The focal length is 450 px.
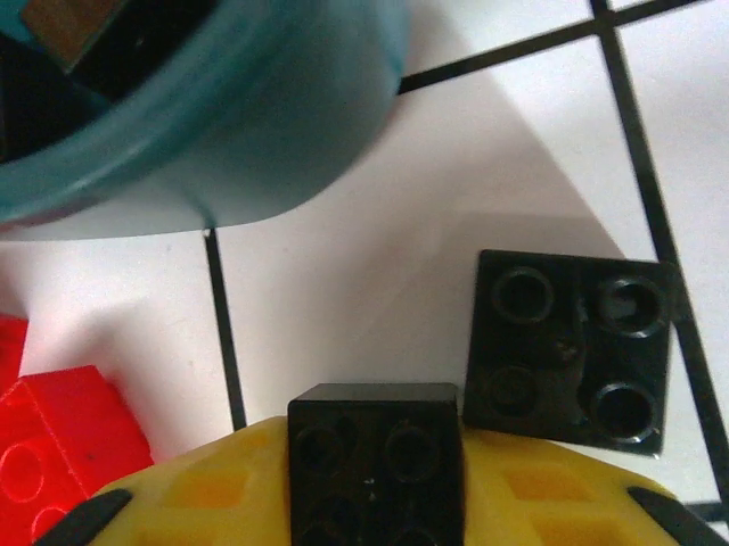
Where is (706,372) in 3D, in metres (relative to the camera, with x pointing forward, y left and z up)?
(0.086, -0.066, -0.018)

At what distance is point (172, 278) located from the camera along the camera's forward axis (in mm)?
117

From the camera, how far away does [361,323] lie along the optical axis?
0.104 metres

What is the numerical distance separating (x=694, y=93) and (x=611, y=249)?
0.114 feet

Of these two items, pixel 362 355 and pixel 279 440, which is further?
pixel 362 355

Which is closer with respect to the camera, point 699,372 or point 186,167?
point 186,167

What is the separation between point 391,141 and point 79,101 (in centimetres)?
8.3

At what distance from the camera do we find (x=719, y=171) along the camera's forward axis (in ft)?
0.286

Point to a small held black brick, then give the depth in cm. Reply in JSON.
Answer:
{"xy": [376, 461], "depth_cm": 8.3}

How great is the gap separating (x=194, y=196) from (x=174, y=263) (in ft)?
0.191

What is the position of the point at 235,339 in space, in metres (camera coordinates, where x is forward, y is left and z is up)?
(0.111, 0.032, -0.015)

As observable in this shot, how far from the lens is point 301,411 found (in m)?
0.088

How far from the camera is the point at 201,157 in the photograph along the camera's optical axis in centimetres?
5.0

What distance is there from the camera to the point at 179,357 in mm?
115

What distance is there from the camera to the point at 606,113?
0.305ft

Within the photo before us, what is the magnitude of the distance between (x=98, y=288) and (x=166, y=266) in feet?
0.074

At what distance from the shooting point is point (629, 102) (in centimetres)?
9.2
